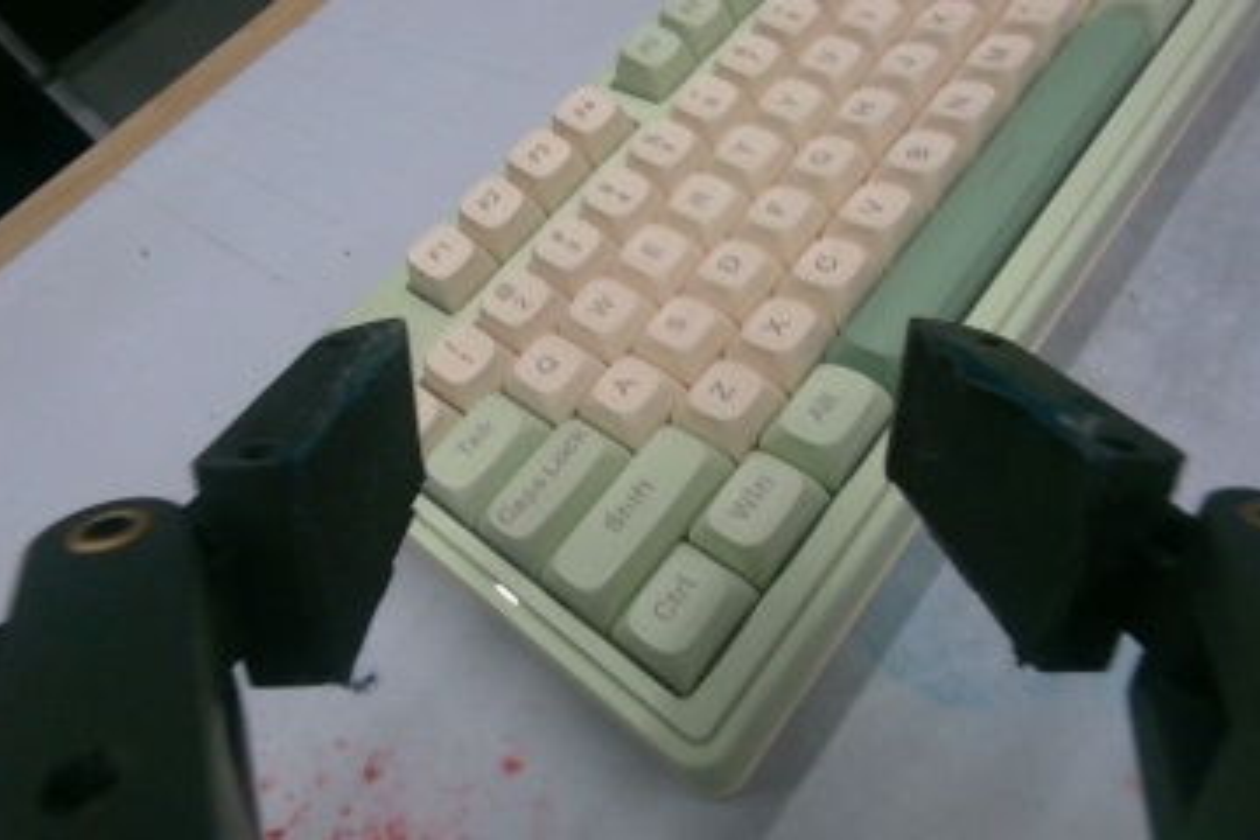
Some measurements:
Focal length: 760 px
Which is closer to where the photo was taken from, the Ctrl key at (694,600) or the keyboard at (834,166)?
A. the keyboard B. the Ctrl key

B

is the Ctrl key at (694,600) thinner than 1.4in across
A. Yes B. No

A

